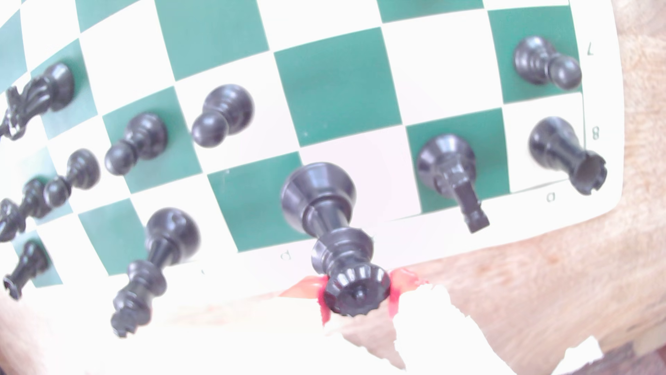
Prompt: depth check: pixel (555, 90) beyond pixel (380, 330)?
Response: nope

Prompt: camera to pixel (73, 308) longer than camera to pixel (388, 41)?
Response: yep

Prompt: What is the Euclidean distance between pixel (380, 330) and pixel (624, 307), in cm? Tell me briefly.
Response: I get 15.2 cm.

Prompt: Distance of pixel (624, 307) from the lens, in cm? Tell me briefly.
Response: Roughly 19.7 cm.

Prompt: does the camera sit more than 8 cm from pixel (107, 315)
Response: yep

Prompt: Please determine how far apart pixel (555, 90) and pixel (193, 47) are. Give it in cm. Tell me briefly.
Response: Best guess: 13.0 cm.

